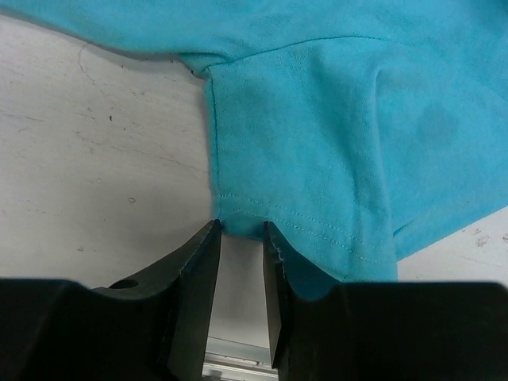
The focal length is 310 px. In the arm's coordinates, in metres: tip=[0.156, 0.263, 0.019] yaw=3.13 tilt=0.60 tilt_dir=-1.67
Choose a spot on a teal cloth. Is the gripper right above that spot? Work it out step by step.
Teal cloth: at (359, 113)
Spot straight below the gripper: (240, 226)
Offset right in the picture ~ 0.050 m
Offset up in the picture ~ 0.056 m
Picture right, in the arm's axes = (cos(yaw), sin(yaw)) = (cos(3.13), sin(3.13)) = (-1.000, 0.012)
Picture up, in the arm's axes = (-sin(yaw), cos(yaw)) = (-0.012, -1.000)
Move = offset right * picture right + offset up * picture up = 0.050 * (-1.000, 0.012) + 0.056 * (-0.012, -1.000) = (-0.051, -0.055) m
New position = tip + move = (0.156, 0.263) + (-0.051, -0.055) = (0.105, 0.208) m
Distance to move = sqrt((-0.051)**2 + (-0.055)**2) = 0.075 m
Lined up (within 0.02 m)? 0.075 >= 0.02, so no
